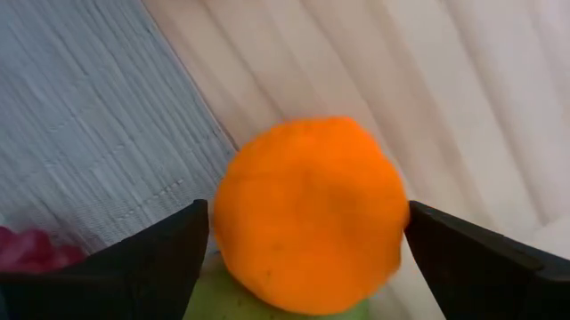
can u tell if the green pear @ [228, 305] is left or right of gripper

The green pear @ [228, 305]? left.

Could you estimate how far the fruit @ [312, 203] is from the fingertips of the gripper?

roughly 1.8 cm

